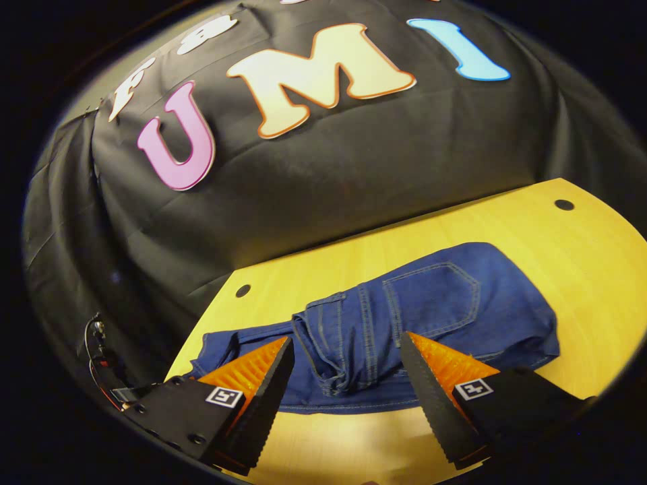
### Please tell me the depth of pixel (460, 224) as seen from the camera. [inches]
roughly 16.7 inches

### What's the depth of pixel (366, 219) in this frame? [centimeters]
roughly 54.3 centimeters

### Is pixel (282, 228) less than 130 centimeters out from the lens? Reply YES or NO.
YES

